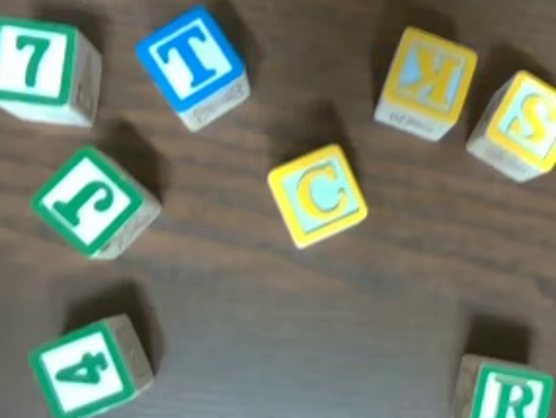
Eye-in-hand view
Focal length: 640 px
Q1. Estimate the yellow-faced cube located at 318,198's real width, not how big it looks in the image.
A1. Somewhere near 2.9 cm.

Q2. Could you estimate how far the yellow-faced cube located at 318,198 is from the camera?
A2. The camera is 23.6 cm from the yellow-faced cube located at 318,198.

